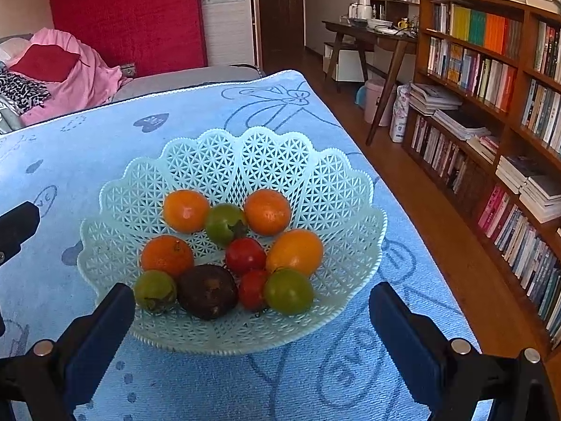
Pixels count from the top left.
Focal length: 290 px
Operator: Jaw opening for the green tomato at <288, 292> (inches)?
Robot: About 1.2 inches, judging by the image.
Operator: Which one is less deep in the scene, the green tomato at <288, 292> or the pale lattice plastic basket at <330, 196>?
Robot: the green tomato
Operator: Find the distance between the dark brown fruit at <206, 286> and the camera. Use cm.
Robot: The depth is 18.5 centimetres.
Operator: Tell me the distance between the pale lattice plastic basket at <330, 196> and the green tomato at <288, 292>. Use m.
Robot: About 0.108 metres.
